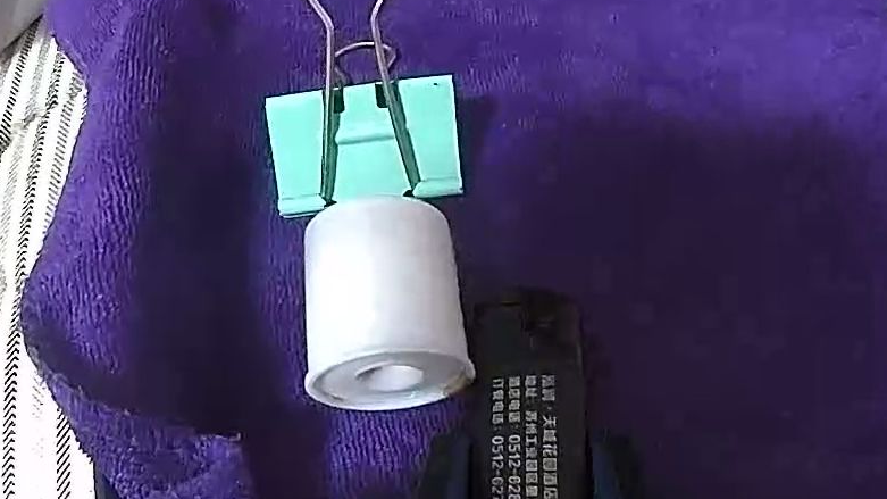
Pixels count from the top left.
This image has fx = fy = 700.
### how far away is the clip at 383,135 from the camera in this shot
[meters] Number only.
0.146

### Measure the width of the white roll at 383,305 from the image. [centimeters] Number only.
2.7

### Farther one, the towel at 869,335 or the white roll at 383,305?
towel

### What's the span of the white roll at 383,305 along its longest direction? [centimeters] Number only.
3.9

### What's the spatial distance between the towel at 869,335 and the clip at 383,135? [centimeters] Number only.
11.8

